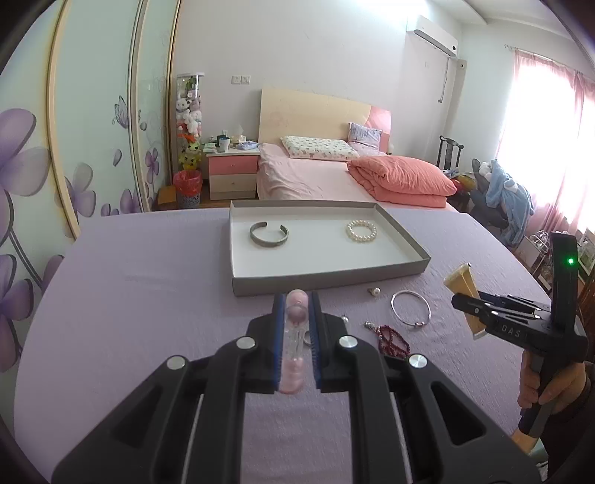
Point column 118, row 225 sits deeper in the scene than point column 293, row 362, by 26.6cm.
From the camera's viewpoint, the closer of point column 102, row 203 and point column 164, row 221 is point column 164, row 221.
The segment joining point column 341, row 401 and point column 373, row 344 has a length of 8.7cm.
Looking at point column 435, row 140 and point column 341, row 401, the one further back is point column 435, row 140.
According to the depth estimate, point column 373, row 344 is 24.8cm from the camera.
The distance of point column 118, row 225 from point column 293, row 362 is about 46.5cm.
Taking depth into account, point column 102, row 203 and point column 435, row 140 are 367.9cm apart.
